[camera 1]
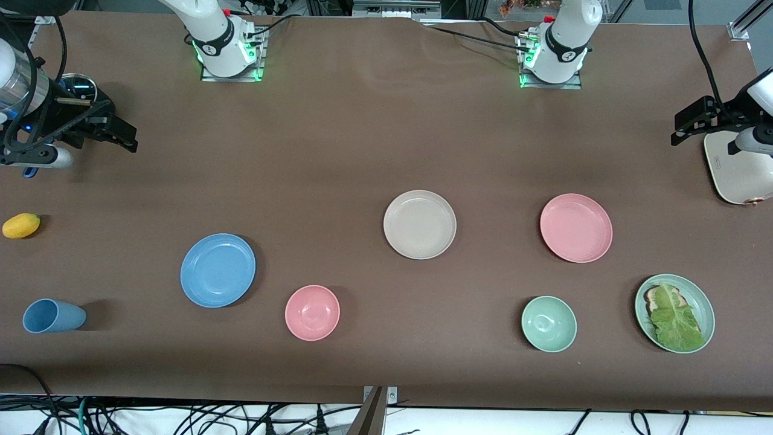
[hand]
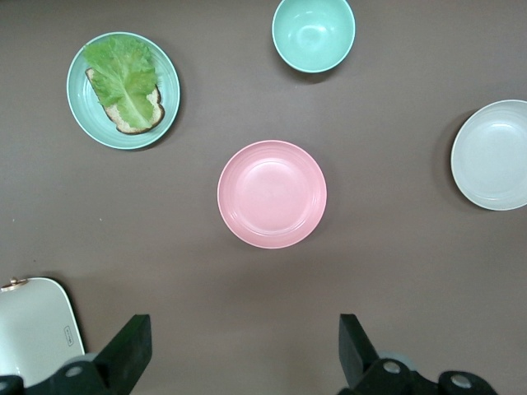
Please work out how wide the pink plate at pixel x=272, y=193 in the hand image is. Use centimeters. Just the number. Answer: 19.9
